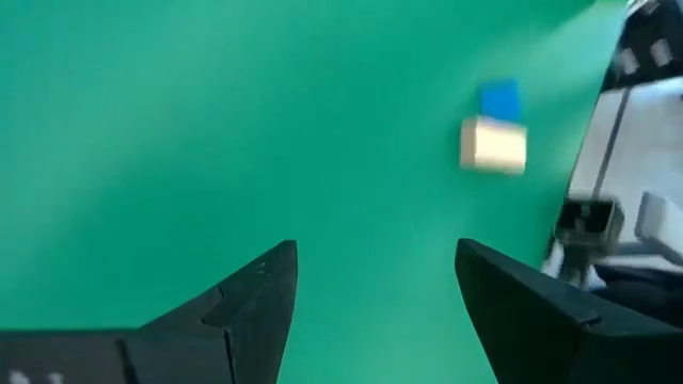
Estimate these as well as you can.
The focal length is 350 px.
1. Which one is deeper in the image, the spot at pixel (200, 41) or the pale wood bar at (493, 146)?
The pale wood bar at (493, 146)
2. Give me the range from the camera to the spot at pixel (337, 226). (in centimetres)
21.5 centimetres
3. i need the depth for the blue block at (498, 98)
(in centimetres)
27.7 centimetres
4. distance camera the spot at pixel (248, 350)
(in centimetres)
6.5 centimetres
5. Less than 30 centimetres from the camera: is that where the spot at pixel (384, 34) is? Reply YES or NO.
YES
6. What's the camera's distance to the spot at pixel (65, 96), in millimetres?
144 millimetres
